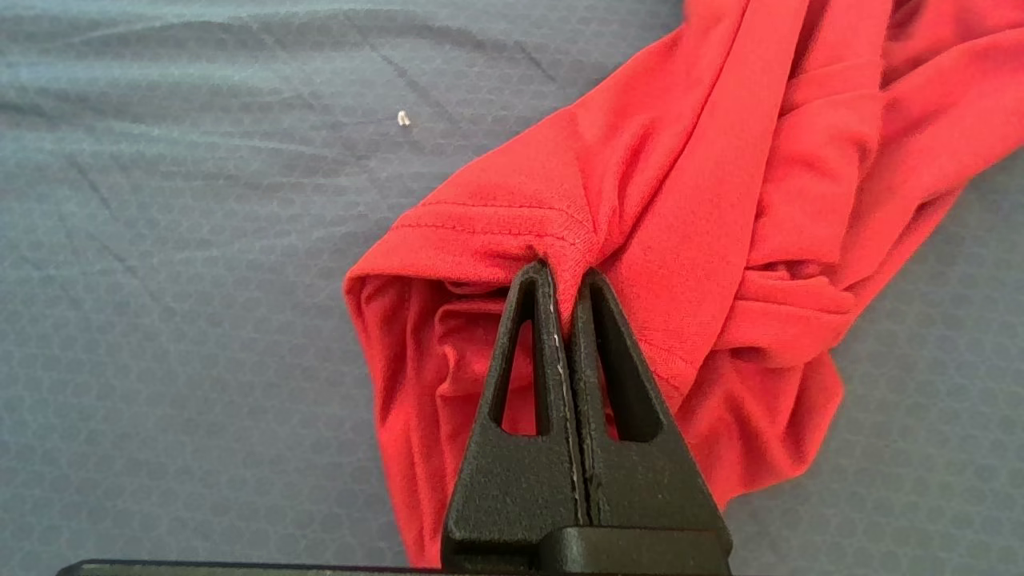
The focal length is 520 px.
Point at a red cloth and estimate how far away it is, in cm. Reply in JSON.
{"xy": [752, 173], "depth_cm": 14.6}
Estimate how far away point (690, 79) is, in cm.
16.3
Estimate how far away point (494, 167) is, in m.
0.15
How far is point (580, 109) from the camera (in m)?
0.17
